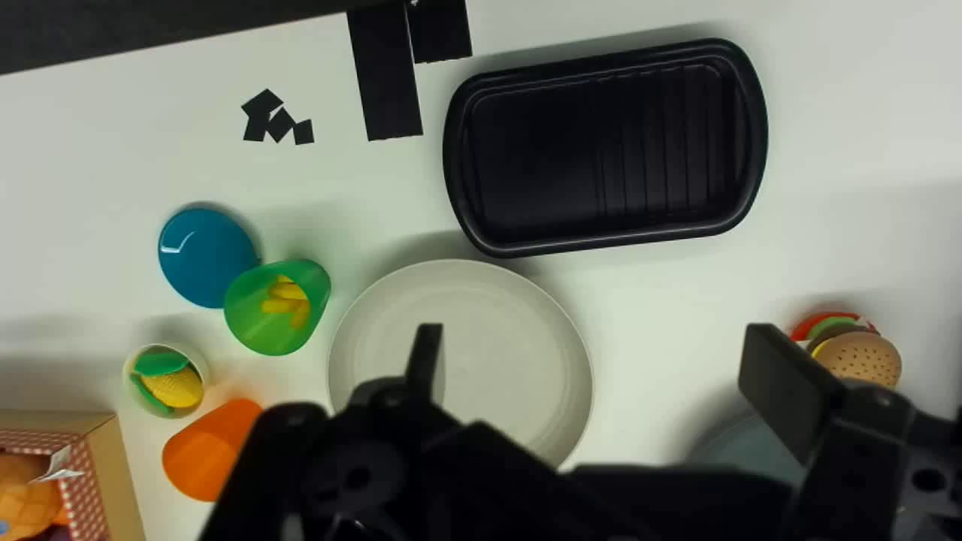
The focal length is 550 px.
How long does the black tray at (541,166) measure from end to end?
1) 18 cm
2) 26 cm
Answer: 2
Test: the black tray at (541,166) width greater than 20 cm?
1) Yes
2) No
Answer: 2
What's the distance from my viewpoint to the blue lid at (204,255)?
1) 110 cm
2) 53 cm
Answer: 2
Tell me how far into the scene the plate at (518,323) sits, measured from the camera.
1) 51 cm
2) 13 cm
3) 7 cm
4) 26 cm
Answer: 1
